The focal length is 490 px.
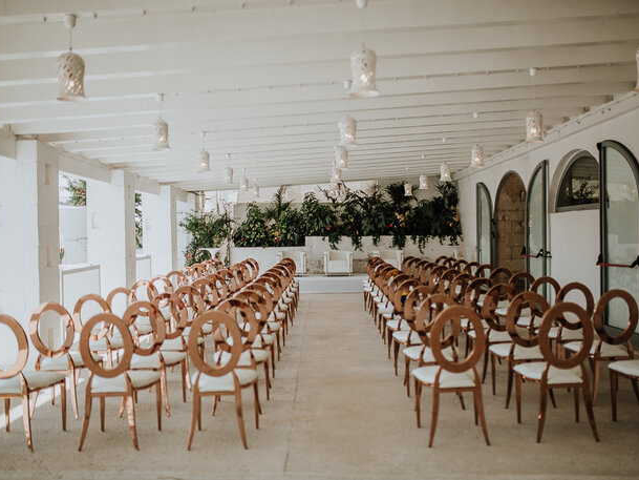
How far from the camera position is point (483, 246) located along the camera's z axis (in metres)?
12.5

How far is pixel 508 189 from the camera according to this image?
11241 mm

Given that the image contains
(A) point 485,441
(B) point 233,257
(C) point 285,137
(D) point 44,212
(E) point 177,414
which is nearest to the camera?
(A) point 485,441

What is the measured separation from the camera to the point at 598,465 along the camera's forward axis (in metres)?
3.10

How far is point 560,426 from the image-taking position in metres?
3.73

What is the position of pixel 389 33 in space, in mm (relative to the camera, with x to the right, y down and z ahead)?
(597, -1752, 4134)

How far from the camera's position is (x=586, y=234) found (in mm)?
7481

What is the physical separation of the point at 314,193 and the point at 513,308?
13.0 m

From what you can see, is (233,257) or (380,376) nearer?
(380,376)

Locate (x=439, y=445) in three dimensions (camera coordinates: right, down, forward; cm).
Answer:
(85, 146, 346)

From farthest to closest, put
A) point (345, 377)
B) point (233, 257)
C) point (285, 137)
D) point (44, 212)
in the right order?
point (233, 257) → point (285, 137) → point (44, 212) → point (345, 377)

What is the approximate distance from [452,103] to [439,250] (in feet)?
31.1

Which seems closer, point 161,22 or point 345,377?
point 161,22

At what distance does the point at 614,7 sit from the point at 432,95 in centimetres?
240

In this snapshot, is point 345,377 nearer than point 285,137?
Yes

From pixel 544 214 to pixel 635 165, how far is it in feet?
9.29

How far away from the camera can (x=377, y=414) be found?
13.5ft

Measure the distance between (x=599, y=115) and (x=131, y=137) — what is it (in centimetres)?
661

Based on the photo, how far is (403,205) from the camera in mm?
15436

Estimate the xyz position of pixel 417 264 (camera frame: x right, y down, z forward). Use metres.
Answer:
(1.86, 0.46, 9.26)

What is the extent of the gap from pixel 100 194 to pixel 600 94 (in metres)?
8.63

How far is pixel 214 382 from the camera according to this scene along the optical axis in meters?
3.65

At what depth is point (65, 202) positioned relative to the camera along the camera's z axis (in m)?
17.3
